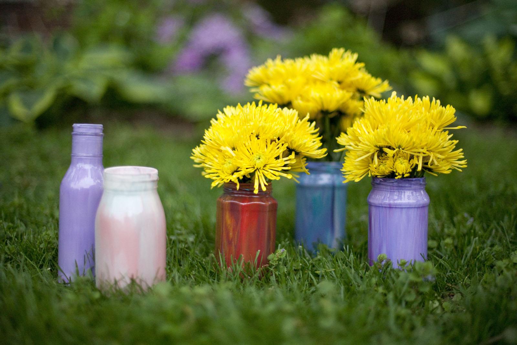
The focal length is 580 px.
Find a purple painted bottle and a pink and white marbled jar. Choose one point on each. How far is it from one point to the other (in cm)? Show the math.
Purple painted bottle: at (79, 202), depth ≈ 67.4 cm
Pink and white marbled jar: at (130, 228), depth ≈ 62.2 cm
Offset in the image plane ≈ 7.5 cm
Depth offset = 67.4 - 62.2 = 5.2 cm
Straight-line distance = sqrt(offset in the image plane^2 + depth offset^2) = sqrt(7.5^2 + 5.2^2) = 9.1 cm
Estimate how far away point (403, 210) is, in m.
0.684
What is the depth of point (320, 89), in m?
0.757
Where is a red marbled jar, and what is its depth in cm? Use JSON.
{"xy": [245, 224], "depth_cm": 68.6}
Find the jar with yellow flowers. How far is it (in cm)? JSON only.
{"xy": [332, 118], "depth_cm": 80.3}
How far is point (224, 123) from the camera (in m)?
0.682
